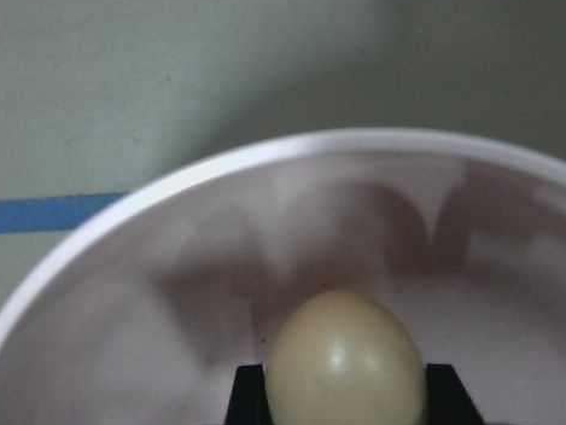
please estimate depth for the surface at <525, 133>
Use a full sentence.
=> Measured from the camera, the surface at <525, 133> is 0.149 m away.
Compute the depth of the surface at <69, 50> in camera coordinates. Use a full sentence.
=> Relative to the camera, the surface at <69, 50> sits at a depth of 0.147 m.
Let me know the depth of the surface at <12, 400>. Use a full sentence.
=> The distance between the lens and the surface at <12, 400> is 0.109 m.
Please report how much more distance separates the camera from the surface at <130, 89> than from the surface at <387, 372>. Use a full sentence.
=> Behind the surface at <387, 372>, at a greater camera distance, sits the surface at <130, 89>, by 0.021 m.
